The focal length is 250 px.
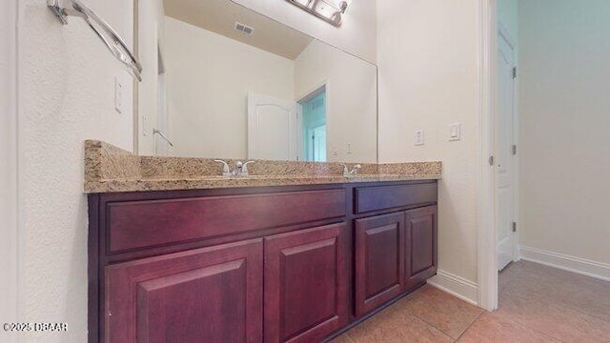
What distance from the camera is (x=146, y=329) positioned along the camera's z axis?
2.29ft

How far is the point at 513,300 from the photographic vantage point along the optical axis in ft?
5.32

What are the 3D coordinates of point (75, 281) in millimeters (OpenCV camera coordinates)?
(-560, 269, 610)

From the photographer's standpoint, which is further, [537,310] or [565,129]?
[565,129]

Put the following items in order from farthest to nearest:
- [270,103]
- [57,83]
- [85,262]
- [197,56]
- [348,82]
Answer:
[348,82] → [270,103] → [197,56] → [85,262] → [57,83]

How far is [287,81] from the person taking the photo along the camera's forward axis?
172 cm

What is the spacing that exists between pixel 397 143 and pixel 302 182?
1315 millimetres

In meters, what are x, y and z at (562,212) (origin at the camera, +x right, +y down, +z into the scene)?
(2.25, 0.36, 2.18)

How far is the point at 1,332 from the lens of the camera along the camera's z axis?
1.20 feet

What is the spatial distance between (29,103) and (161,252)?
0.46 meters

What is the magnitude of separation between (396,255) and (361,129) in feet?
3.65

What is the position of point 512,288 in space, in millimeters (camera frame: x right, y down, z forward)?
(1491, 840, 1797)

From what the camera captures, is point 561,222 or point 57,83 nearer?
point 57,83

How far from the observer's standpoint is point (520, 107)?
241 centimetres

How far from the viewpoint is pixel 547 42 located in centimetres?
226

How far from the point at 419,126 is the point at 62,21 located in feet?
6.40

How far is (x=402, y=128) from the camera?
203cm

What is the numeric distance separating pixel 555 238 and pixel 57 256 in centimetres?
324

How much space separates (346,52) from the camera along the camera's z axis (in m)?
2.06

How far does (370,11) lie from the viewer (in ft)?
7.24

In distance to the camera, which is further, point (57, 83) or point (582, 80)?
point (582, 80)

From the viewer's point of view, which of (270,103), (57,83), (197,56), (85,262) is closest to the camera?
(57,83)

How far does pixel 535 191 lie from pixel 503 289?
1.12 meters
